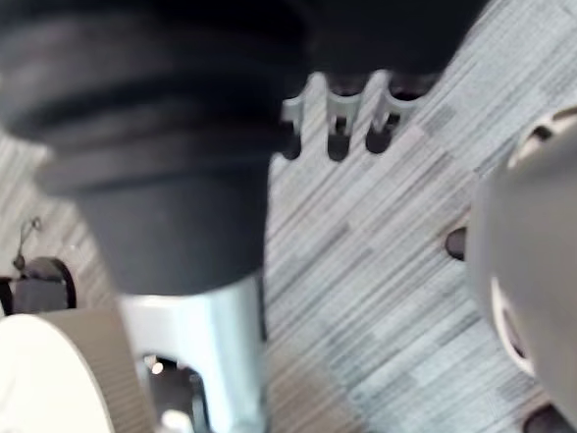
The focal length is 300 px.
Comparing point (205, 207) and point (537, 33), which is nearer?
point (205, 207)

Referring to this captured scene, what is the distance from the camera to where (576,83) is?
462 mm

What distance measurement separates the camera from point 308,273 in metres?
0.623

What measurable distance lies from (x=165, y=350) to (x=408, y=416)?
0.612 meters

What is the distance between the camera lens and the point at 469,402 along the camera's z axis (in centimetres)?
47.3

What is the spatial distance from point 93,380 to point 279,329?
35.0 cm

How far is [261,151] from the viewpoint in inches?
1.95

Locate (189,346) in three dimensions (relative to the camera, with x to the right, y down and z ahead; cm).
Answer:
(-1.7, 2.3, 5.1)

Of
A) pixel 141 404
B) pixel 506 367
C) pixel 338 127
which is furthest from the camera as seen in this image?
pixel 141 404

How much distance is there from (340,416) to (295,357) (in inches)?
5.31

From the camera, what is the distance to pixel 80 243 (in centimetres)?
99.2

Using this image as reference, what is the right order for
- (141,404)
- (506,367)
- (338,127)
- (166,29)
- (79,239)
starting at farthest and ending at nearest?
1. (79,239)
2. (141,404)
3. (506,367)
4. (338,127)
5. (166,29)

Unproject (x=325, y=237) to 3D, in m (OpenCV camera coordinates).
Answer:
(0.077, 0.043, 0.617)

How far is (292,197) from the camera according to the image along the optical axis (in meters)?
0.657

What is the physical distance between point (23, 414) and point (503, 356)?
91.0 cm

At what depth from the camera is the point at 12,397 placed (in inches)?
23.42

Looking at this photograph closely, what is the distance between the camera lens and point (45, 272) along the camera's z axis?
3.265 feet

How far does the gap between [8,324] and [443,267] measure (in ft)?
2.969

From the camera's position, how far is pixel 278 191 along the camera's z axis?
2.215 ft

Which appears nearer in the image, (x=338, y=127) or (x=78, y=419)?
(x=338, y=127)

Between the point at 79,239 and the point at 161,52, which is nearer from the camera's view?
the point at 161,52

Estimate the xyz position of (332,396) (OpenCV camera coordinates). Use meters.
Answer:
(0.086, 0.355, 0.570)

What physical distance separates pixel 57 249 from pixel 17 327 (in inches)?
19.79
